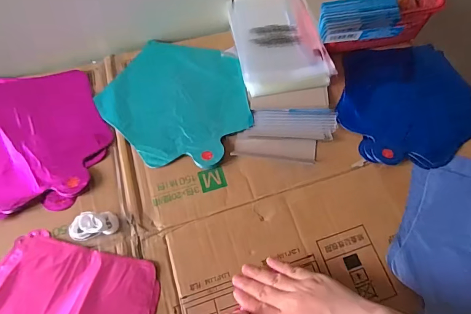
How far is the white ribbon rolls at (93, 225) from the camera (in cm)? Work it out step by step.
Opposite edges: (67, 232), (119, 219)
True size ≈ 6.4 cm
Size in pixels = √((119 - 67)² + (232 - 219)²) = 54 px
Focal length ≈ 360 px
Distance = focal length × true size / size in pixels = 360 × 6.4 / 54 = 42.7 cm
